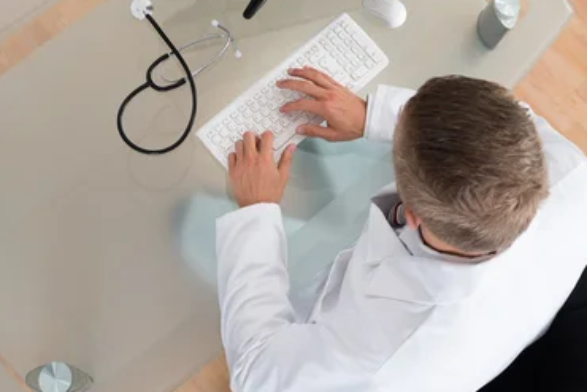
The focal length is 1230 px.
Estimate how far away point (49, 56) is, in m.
2.138
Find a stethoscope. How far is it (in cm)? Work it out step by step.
Pixel: (167, 83)
Edge pixels: (143, 153), (214, 19)
Size in the image = √((214 - 143)² + (153 - 19)²) = 152 px
True size ≈ 26.3 cm
Depth = focal length · true size / size in the image = 1230 · 26.3 / 152 = 212.8 cm
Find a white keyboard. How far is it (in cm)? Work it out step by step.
Pixel: (268, 97)
Edge pixels: (208, 148), (370, 38)
Size in the image = √((370 - 208)² + (148 - 38)²) = 196 px
True size ≈ 34.1 cm
Depth = focal length · true size / size in the image = 1230 · 34.1 / 196 = 214.0 cm
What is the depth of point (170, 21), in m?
2.187
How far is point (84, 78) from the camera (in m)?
2.128
